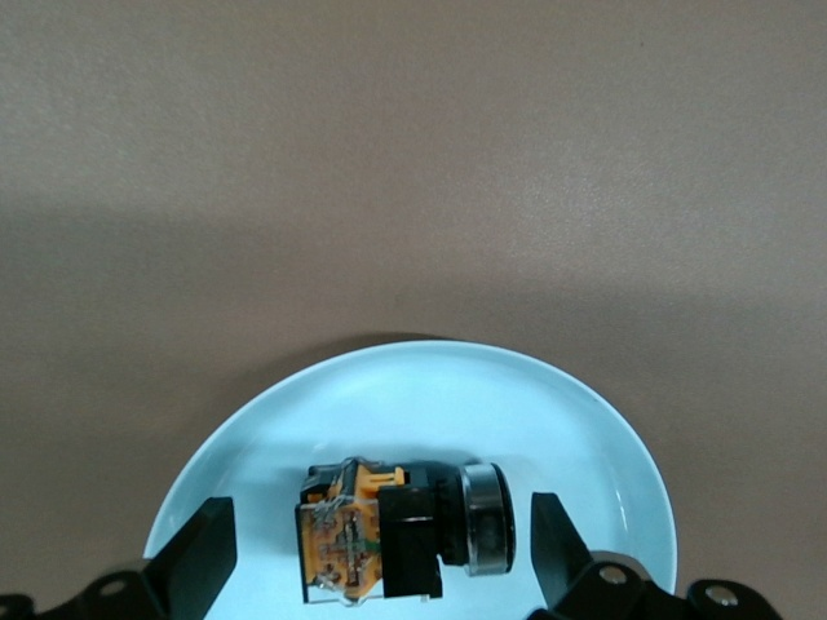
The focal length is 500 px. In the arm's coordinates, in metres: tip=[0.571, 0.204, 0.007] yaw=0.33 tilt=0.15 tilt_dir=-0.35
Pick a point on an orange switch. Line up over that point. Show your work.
Orange switch: at (389, 531)
Going straight down, the gripper lands at: (386, 504)
Offset right in the image ~ 0.001 m
Offset up in the image ~ -0.001 m
Image right, in the arm's axes = (cos(yaw), sin(yaw)) = (cos(0.33), sin(0.33)) = (0.946, 0.324)
Image up, in the arm's axes = (-sin(yaw), cos(yaw)) = (-0.324, 0.946)
Move = offset right * image right + offset up * image up = 0.001 * (0.946, 0.324) + (-0.001) * (-0.324, 0.946) = (0.001, -0.001) m
Target = tip + move = (0.571, 0.204) + (0.001, -0.001) = (0.572, 0.203) m
Length of the move = sqrt(0.001**2 + (-0.001)**2) = 0.001 m
Lined up before the move (within 0.02 m)? 0.001 < 0.02, so yes
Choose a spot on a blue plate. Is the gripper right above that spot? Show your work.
Blue plate: at (427, 395)
Going straight down, the gripper lands at: (386, 504)
Offset right in the image ~ 0.016 m
Offset up in the image ~ 0.032 m
Image right, in the arm's axes = (cos(yaw), sin(yaw)) = (cos(0.33), sin(0.33)) = (0.946, 0.324)
Image up, in the arm's axes = (-sin(yaw), cos(yaw)) = (-0.324, 0.946)
Move = offset right * image right + offset up * image up = 0.016 * (0.946, 0.324) + 0.032 * (-0.324, 0.946) = (0.005, 0.035) m
Target = tip + move = (0.571, 0.204) + (0.005, 0.035) = (0.576, 0.239) m
Length of the move = sqrt(0.005**2 + 0.035**2) = 0.035 m
Lined up (within 0.02 m)? 0.035 >= 0.02, so no
